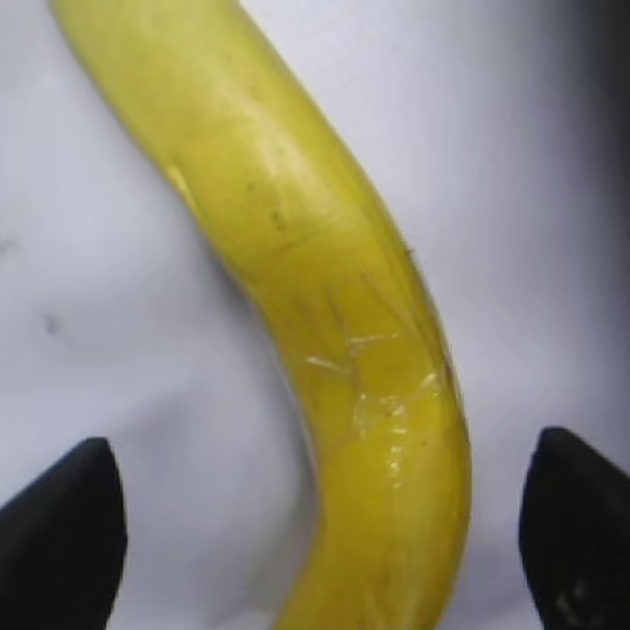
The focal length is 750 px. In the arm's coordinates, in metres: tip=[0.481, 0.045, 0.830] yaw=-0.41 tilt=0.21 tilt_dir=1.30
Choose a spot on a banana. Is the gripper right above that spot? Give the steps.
Banana: at (334, 352)
Where the gripper would land: (328, 479)
Offset right in the image ≈ 0.001 m
Offset up in the image ≈ 0.022 m
Image right, in the arm's axes = (cos(yaw), sin(yaw)) = (cos(-0.41), sin(-0.41)) = (0.917, -0.399)
Image up, in the arm's axes = (-sin(yaw), cos(yaw)) = (0.399, 0.917)
Move = offset right × image right + offset up × image up = 0.001 × (0.917, -0.399) + 0.022 × (0.399, 0.917) = (0.010, 0.020) m
Target = tip + move = (0.481, 0.045) + (0.010, 0.020) = (0.491, 0.065) m
Length of the move = √(0.010² + 0.020²) = 0.022 m
Lined up (within 0.02 m)? 0.022 ≥ 0.02, so no
